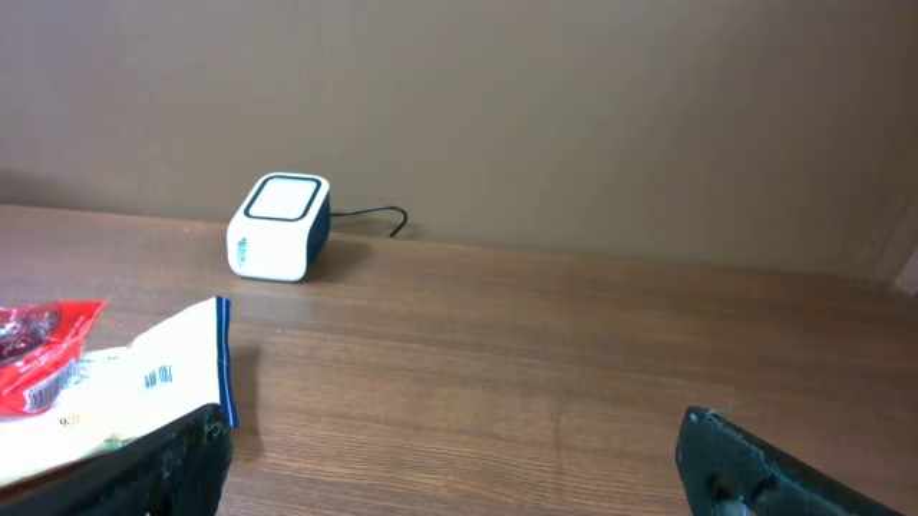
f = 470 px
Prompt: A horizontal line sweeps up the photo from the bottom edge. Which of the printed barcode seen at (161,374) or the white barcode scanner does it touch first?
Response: The printed barcode

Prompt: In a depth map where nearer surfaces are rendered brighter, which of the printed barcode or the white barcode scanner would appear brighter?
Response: The printed barcode

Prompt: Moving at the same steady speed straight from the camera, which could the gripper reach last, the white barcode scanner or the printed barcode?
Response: The white barcode scanner

